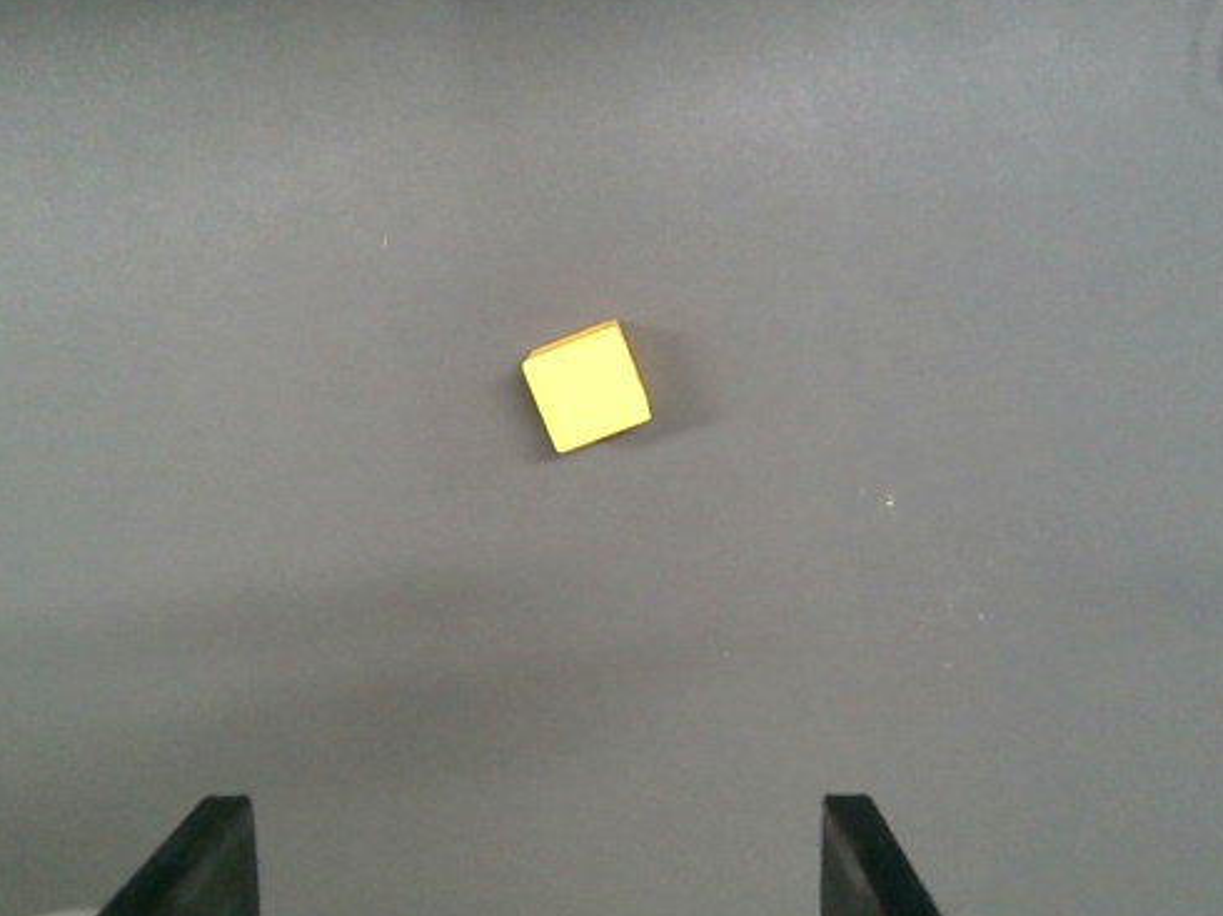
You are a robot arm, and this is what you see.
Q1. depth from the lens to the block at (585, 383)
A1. The camera is 0.48 meters from the block at (585, 383).

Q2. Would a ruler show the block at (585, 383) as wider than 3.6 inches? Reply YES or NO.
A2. NO

